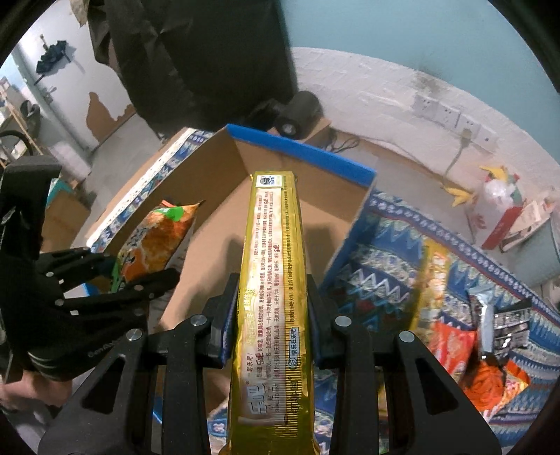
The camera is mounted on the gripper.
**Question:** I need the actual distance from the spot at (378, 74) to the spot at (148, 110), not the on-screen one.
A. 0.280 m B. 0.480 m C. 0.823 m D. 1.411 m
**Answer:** C.

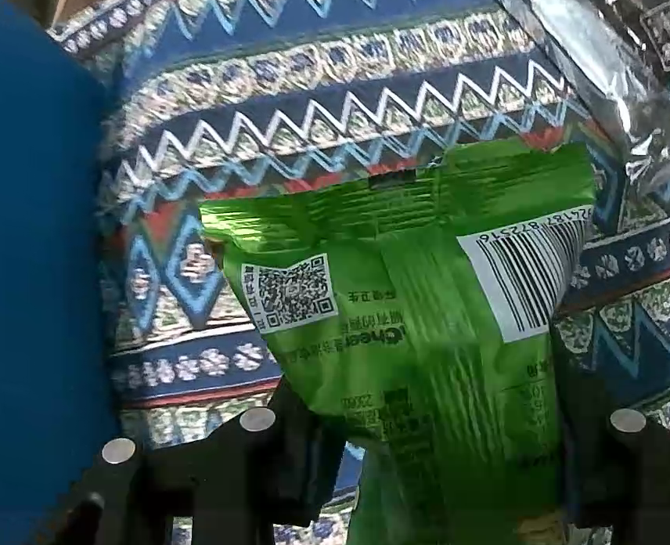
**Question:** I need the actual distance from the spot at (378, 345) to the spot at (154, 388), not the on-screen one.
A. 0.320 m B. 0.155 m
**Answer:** B.

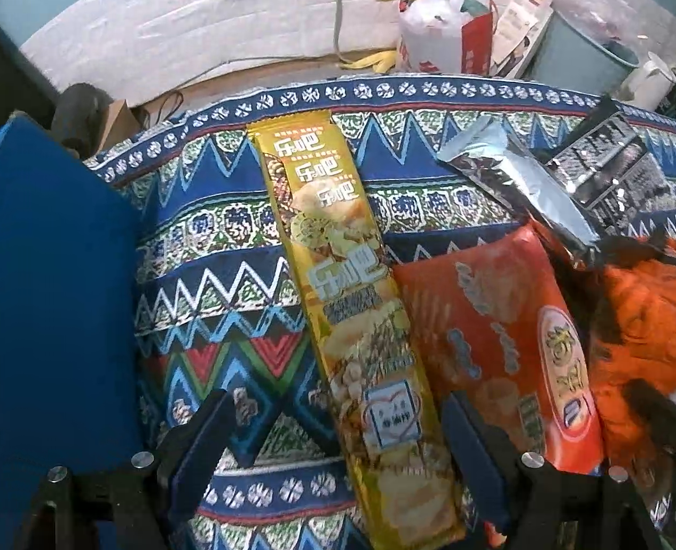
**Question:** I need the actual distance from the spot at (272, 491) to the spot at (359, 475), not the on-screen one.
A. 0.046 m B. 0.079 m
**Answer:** A.

